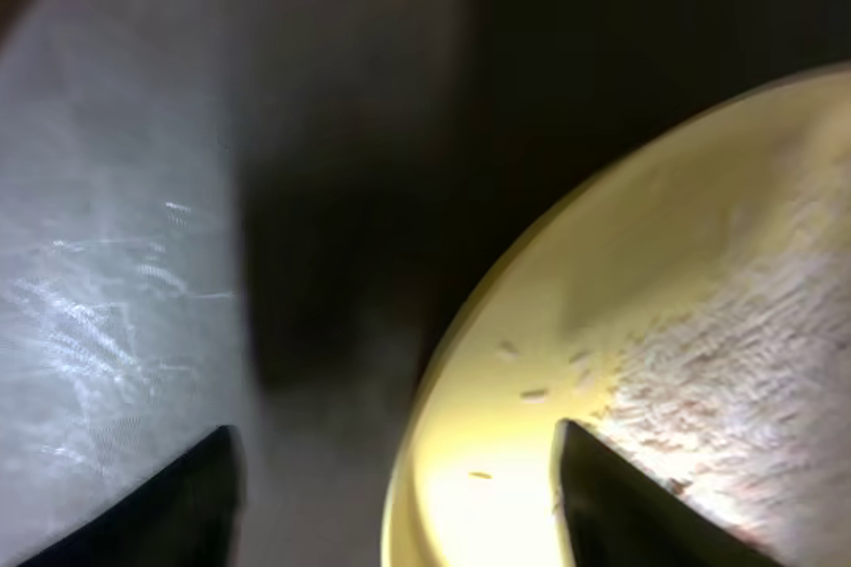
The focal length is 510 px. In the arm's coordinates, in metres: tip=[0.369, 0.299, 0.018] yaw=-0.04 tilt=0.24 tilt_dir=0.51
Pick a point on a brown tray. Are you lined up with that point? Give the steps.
Brown tray: pixel (95, 284)
Going straight down, the gripper lands at: (365, 402)
Error right in the image ≈ -0.052 m
Error up in the image ≈ 0.032 m
Image right, in the arm's axes = (cos(yaw), sin(yaw)) = (cos(-0.04), sin(-0.04)) = (0.999, -0.040)
Image up, in the arm's axes = (-sin(yaw), cos(yaw)) = (0.040, 0.999)
Move = error right × image right + error up × image up = -0.052 × (0.999, -0.040) + 0.032 × (0.040, 0.999) = (-0.051, 0.034) m
Goal = tip + move = (0.369, 0.299) + (-0.051, 0.034) = (0.318, 0.333) m
Distance to move = √((-0.051)² + 0.034²) = 0.061 m
Lined up (within 0.02 m)? 0.061 ≥ 0.02, so no
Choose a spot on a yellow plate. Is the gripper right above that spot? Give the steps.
Yellow plate: pixel (645, 315)
Going straight down, the gripper lands at: (365, 402)
Error right in the image ≈ 0.053 m
Error up in the image ≈ 0.026 m
Image right, in the arm's axes = (cos(yaw), sin(yaw)) = (cos(-0.04), sin(-0.04)) = (0.999, -0.040)
Image up, in the arm's axes = (-sin(yaw), cos(yaw)) = (0.040, 0.999)
Move = error right × image right + error up × image up = 0.053 × (0.999, -0.040) + 0.026 × (0.040, 0.999) = (0.054, 0.024) m
Goal = tip + move = (0.369, 0.299) + (0.054, 0.024) = (0.423, 0.323) m
Distance to move = √(0.054² + 0.024²) = 0.059 m
Lined up (within 0.02 m)? 0.059 ≥ 0.02, so no
